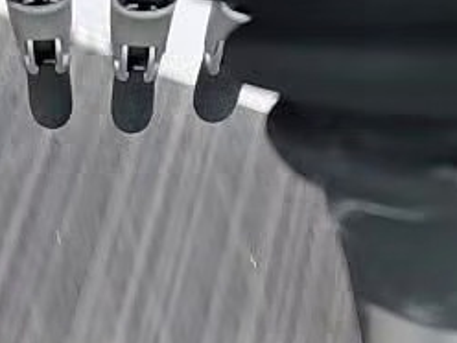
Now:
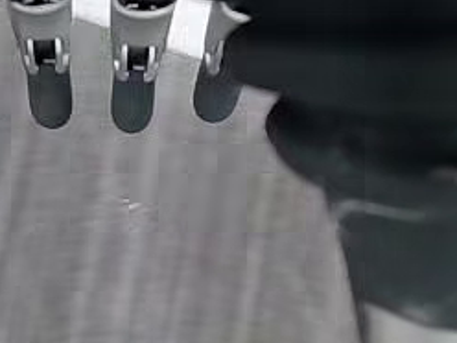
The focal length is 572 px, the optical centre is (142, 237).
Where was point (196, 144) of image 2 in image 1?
[311, 212]
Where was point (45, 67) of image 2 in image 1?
on the gripper
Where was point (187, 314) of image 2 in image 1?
out of view
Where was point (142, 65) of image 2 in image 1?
on the gripper
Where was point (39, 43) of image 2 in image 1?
on the gripper
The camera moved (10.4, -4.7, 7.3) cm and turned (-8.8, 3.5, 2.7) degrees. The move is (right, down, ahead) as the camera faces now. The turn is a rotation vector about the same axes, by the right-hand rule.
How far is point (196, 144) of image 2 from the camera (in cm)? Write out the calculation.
In image 1: (311, 212)
Lens distortion: small
With the camera's turn undone = (311, 212) rotated by (8.8, -3.5, -2.7) degrees = (273, 117)
Disparity in x = 273 − 196 = 77 px
Pixels from centre = 273 − 142 = 131 px
Depth = (focal length × move right − pixels from centre × move ahead) ÷ disparity = (572 × 10.4 − 131 × 7.3) ÷ 77 = (5948.8 − 956.3) ÷ 77 = 4992.5 ÷ 77 = 64.8 cm
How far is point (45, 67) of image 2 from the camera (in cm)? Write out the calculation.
In image 1: it moves with the camera, so can't triangulate
Depth by eye ≈ 18.1 cm
